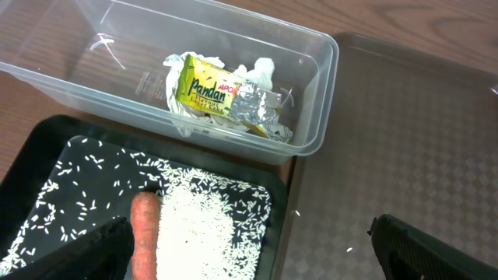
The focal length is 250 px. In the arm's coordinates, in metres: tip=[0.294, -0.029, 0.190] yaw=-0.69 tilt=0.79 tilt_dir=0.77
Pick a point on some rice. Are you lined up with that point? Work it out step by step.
Rice: pixel (206, 232)
Going straight down, the gripper lands at: (229, 228)
Gap right in the picture ≈ -0.025 m
Gap up in the picture ≈ -0.005 m
Picture right, in the arm's axes = (cos(yaw), sin(yaw)) = (cos(-0.69), sin(-0.69)) = (0.771, -0.637)
Picture up, in the arm's axes = (-sin(yaw), cos(yaw)) = (0.637, 0.771)
Move = gap right × picture right + gap up × picture up = -0.025 × (0.771, -0.637) + (-0.005) × (0.637, 0.771) = (-0.022, 0.012) m
New position = tip + move = (0.294, -0.029) + (-0.022, 0.012) = (0.272, -0.017) m
Length of the move = √((-0.022)² + 0.012²) = 0.025 m
Lined up (within 0.02 m)? 0.025 ≥ 0.02, so no
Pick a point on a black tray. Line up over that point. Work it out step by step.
Black tray: pixel (46, 155)
Going straight down, the gripper lands at: (229, 228)
Gap right in the picture ≈ -0.202 m
Gap up in the picture ≈ 0.072 m
Picture right, in the arm's axes = (cos(yaw), sin(yaw)) = (cos(-0.69), sin(-0.69)) = (0.771, -0.637)
Picture up, in the arm's axes = (-sin(yaw), cos(yaw)) = (0.637, 0.771)
Move = gap right × picture right + gap up × picture up = -0.202 × (0.771, -0.637) + 0.072 × (0.637, 0.771) = (-0.110, 0.184) m
New position = tip + move = (0.294, -0.029) + (-0.110, 0.184) = (0.184, 0.155) m
Length of the move = √((-0.110)² + 0.184²) = 0.214 m
Lined up already (within 0.02 m)? 0.214 ≥ 0.02, so no
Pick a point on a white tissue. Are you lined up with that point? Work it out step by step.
White tissue: pixel (260, 71)
Going straight down, the gripper lands at: (229, 228)
Gap right in the picture ≈ 0.030 m
Gap up in the picture ≈ 0.179 m
Picture right, in the arm's axes = (cos(yaw), sin(yaw)) = (cos(-0.69), sin(-0.69)) = (0.771, -0.637)
Picture up, in the arm's axes = (-sin(yaw), cos(yaw)) = (0.637, 0.771)
Move = gap right × picture right + gap up × picture up = 0.030 × (0.771, -0.637) + 0.179 × (0.637, 0.771) = (0.137, 0.119) m
New position = tip + move = (0.294, -0.029) + (0.137, 0.119) = (0.431, 0.090) m
Length of the move = √(0.137² + 0.119²) = 0.181 m
Lined up (within 0.02 m)? 0.181 ≥ 0.02, so no
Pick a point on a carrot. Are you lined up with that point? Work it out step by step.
Carrot: pixel (144, 232)
Going straight down, the gripper lands at: (229, 228)
Gap right in the picture ≈ -0.085 m
Gap up in the picture ≈ -0.005 m
Picture right, in the arm's axes = (cos(yaw), sin(yaw)) = (cos(-0.69), sin(-0.69)) = (0.771, -0.637)
Picture up, in the arm's axes = (-sin(yaw), cos(yaw)) = (0.637, 0.771)
Move = gap right × picture right + gap up × picture up = -0.085 × (0.771, -0.637) + (-0.005) × (0.637, 0.771) = (-0.069, 0.050) m
New position = tip + move = (0.294, -0.029) + (-0.069, 0.050) = (0.225, 0.021) m
Length of the move = √((-0.069)² + 0.050²) = 0.085 m
Lined up (within 0.02 m)? 0.085 ≥ 0.02, so no
